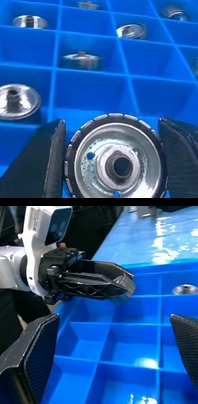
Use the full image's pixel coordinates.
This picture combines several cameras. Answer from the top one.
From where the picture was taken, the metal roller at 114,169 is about 9.5cm away.
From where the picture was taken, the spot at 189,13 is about 32.6cm away.
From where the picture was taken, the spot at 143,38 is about 27.1cm away.
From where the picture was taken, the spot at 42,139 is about 8.6cm away.
